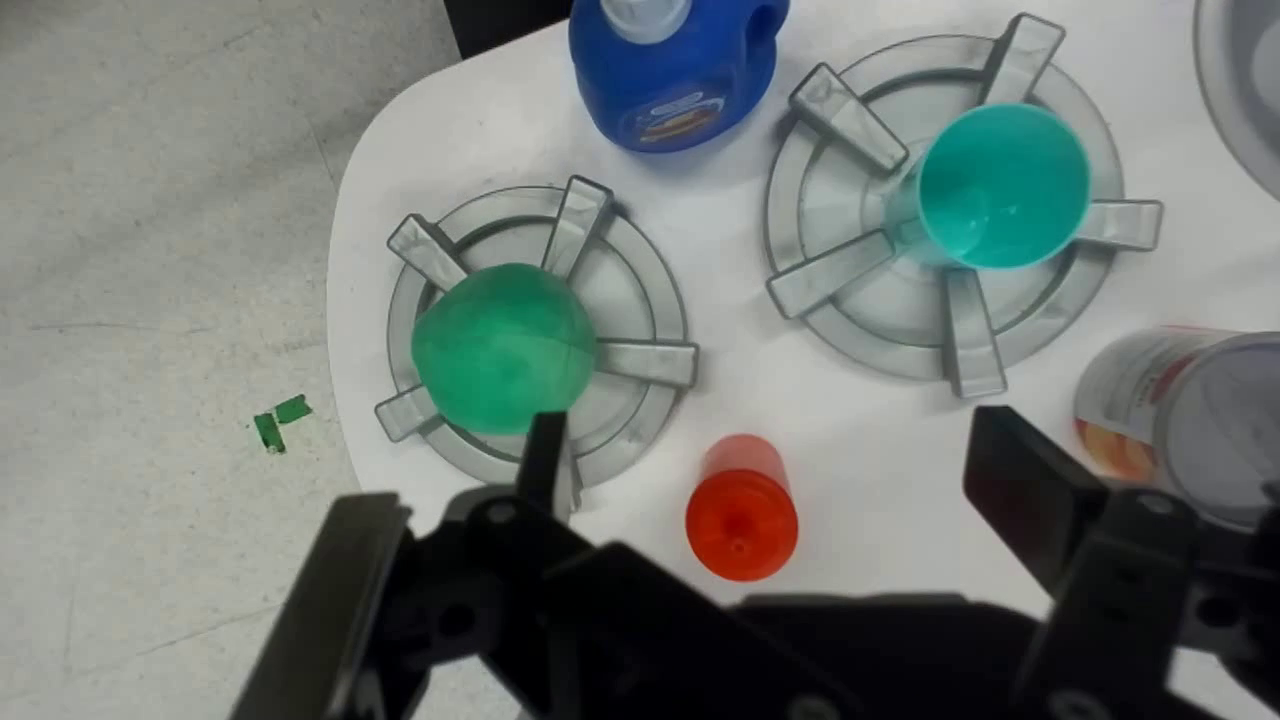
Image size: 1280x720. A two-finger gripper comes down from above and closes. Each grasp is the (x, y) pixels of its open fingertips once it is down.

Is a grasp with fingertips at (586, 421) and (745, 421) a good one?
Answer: No

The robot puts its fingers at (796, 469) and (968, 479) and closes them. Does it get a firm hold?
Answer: No

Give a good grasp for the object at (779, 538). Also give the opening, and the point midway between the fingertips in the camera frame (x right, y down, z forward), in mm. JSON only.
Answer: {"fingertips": [[659, 499], [822, 512]], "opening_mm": 56, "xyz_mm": [35, 51, 257]}

